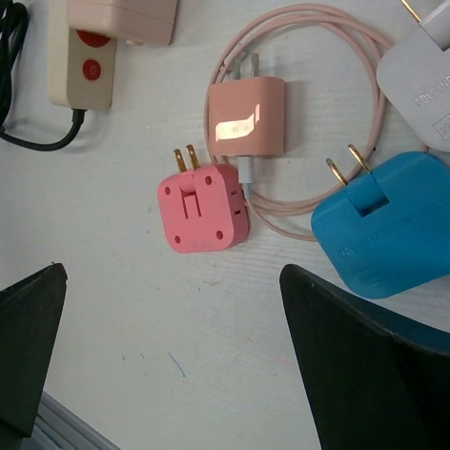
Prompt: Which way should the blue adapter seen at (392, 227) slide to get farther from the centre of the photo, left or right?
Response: right

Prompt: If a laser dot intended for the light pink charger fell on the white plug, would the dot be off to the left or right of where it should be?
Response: right

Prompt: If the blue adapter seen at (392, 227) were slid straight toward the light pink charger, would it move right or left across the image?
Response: left

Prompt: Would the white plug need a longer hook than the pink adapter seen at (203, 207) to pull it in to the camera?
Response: no

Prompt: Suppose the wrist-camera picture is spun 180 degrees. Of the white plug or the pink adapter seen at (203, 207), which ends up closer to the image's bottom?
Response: the white plug

